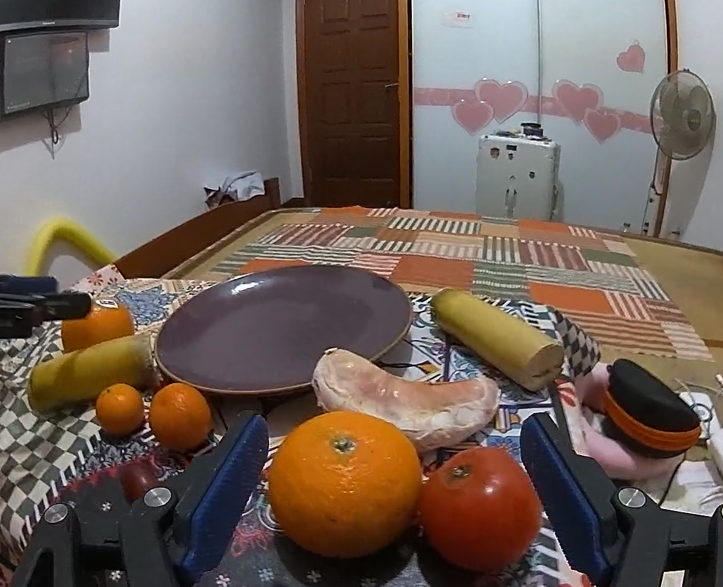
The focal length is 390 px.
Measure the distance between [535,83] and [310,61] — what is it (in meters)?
1.670

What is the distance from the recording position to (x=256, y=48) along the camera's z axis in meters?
2.212

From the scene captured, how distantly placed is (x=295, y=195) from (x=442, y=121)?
1458mm

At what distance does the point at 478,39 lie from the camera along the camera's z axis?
1.710 m

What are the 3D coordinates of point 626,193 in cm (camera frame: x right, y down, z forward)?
(146.6, -59.1, 176.3)

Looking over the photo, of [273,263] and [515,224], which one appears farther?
[515,224]

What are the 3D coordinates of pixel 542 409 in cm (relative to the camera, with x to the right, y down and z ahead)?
(10.8, 6.9, 20.7)

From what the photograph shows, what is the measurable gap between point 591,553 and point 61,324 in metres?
0.356

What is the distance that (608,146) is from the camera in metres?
1.703

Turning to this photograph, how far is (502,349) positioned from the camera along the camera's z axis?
23.0cm

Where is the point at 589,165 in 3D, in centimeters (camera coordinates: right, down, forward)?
(122.8, -72.8, 178.7)

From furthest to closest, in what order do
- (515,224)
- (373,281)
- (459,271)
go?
1. (515,224)
2. (459,271)
3. (373,281)

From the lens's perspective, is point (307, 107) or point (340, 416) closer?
point (340, 416)

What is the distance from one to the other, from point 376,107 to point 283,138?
74.6 centimetres

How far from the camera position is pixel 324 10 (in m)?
2.337

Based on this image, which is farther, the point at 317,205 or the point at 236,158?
the point at 317,205

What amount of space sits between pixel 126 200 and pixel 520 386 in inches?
68.05

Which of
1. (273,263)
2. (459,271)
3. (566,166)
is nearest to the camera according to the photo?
(459,271)

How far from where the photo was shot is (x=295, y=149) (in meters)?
2.891

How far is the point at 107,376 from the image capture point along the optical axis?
0.225 metres

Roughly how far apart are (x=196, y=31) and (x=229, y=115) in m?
0.597

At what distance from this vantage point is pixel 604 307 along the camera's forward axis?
694 mm

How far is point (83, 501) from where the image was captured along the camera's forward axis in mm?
150
